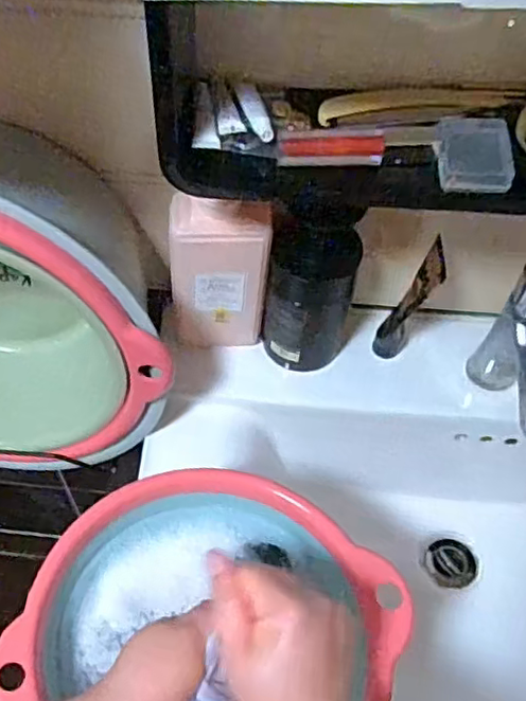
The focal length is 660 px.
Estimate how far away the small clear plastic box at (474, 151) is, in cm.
45.0
